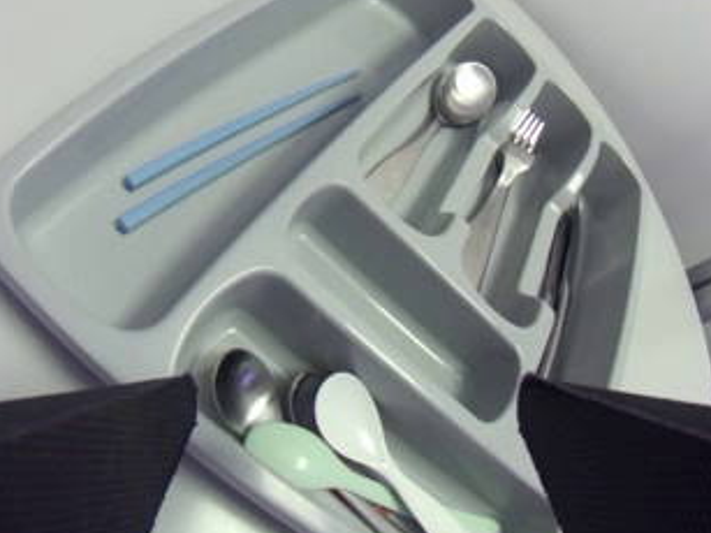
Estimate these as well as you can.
The camera is separated from the metal spoon at <251, 395> by 19.1 centimetres.
The distance between the lens and the white spoon at <397, 471> is 21.4 centimetres.
Measured from the camera, the surface at <475, 344> is 24.1 centimetres away.
The range from the camera to the pale green spoon at <311, 453> is 19.5 centimetres.
Of the fork at <512, 140> and the surface at <297, 307>, the one farther from the camera is the fork at <512, 140>.
The real-world distance between the surface at <621, 274> and the fork at <512, 140> is approximately 12.2 centimetres.
The scene depth at the surface at <105, 269> is 19.3 centimetres.
Along the camera's viewing axis, the surface at <399, 274> is 23.4 centimetres out.
